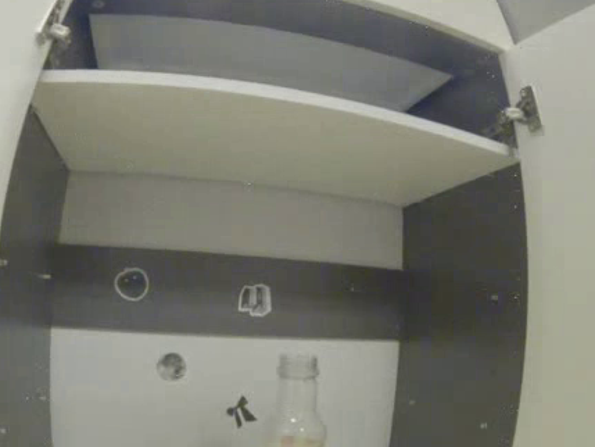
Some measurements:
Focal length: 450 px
The image puts the surface at x=486, y=106 at a depth of 53 cm.
The image puts the surface at x=354, y=375 at a depth of 60 cm.
The image puts the surface at x=248, y=249 at a depth of 60 cm.
The image puts the surface at x=264, y=179 at a depth of 61 cm.
The image puts the surface at x=419, y=382 at a depth of 57 cm.
The image puts the surface at x=422, y=443 at a depth of 52 cm.
The surface at x=339, y=100 sits 42 cm from the camera.
Measured in 3D, the distance from the surface at x=422, y=443 to the surface at x=248, y=249 is 39 cm.
